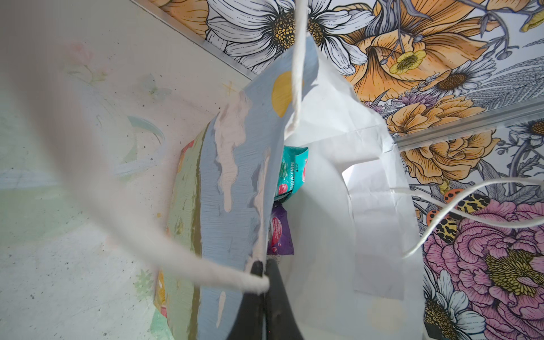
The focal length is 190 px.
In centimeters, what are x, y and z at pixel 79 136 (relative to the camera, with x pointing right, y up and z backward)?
(-23.6, 3.2, -24.3)

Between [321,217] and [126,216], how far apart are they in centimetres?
25.6

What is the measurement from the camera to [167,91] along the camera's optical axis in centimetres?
32.5

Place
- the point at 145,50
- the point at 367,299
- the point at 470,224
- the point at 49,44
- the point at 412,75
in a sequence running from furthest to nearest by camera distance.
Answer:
1. the point at 470,224
2. the point at 412,75
3. the point at 145,50
4. the point at 49,44
5. the point at 367,299

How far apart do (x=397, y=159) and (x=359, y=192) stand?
50 millimetres

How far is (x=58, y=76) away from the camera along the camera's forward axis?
0.242 meters

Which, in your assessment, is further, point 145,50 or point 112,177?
point 145,50

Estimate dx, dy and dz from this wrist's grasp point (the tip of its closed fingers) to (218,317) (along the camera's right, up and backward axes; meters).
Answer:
(-0.028, -0.038, -0.024)

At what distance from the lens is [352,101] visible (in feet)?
0.529

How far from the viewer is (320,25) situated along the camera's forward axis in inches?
14.38

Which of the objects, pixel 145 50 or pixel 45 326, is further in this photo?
pixel 145 50

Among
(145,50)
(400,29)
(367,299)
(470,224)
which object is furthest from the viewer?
(470,224)

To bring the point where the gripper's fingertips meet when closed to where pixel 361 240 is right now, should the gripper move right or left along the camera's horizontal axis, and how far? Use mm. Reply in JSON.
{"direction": "right", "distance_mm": 108}

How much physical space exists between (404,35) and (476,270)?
58.5 cm

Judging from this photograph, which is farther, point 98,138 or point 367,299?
point 98,138

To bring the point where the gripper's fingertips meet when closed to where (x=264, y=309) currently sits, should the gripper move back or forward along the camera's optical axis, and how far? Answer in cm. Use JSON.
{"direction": "back", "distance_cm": 2.4}

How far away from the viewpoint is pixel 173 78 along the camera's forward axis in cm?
33.6

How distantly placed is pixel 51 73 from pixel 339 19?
0.444 meters

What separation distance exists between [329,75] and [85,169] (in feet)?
0.982

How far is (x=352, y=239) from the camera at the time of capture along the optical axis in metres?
0.218

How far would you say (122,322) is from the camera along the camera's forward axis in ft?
0.764

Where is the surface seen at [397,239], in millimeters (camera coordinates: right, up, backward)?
(132, -71, -191)

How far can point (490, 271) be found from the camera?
19.13 inches

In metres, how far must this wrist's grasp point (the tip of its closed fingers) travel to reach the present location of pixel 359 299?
0.161

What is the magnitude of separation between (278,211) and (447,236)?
2.041 ft

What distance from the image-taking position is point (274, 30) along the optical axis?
15.11 inches

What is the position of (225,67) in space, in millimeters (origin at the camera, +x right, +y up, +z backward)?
(-84, 193, -412)
